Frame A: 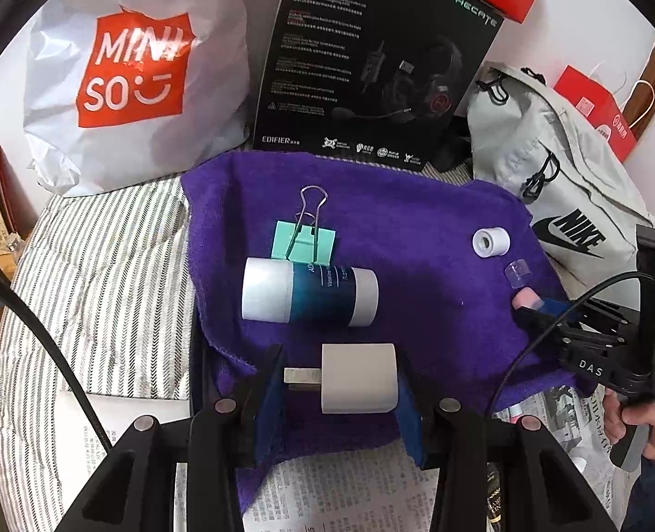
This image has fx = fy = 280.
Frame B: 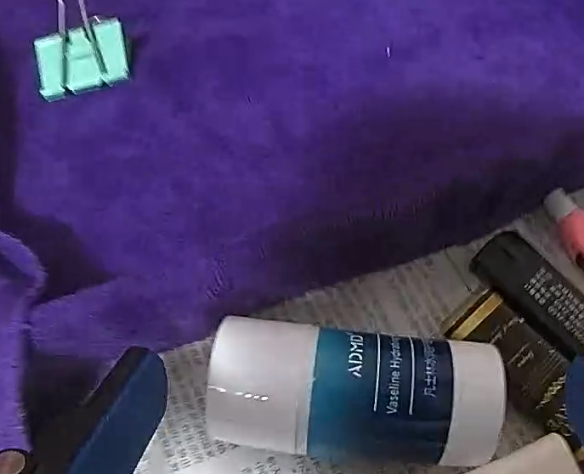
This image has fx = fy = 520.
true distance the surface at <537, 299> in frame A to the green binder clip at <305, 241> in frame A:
22.1cm.
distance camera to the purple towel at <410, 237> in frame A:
24.2cm.
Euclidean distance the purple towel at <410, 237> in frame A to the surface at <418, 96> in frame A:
15.3cm.
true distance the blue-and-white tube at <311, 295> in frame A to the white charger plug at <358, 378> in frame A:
6.4cm.
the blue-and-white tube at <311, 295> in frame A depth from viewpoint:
14.7cm.
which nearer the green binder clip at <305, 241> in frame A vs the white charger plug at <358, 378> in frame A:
The white charger plug.
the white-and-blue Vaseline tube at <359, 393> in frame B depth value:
12.1cm.
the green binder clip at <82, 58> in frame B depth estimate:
20.7cm.
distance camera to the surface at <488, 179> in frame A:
31.4cm.
